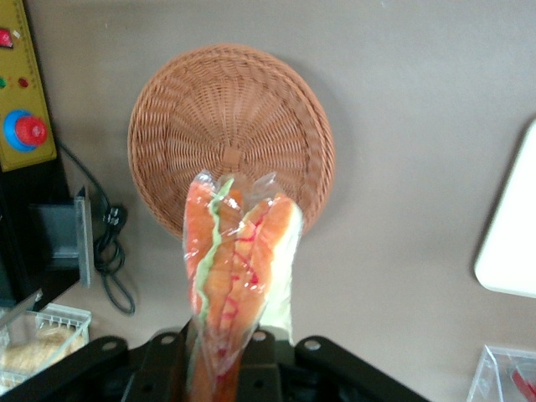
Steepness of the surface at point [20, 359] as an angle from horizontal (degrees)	61
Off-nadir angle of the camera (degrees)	21
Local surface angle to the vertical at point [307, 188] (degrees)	38
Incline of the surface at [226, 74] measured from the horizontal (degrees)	50
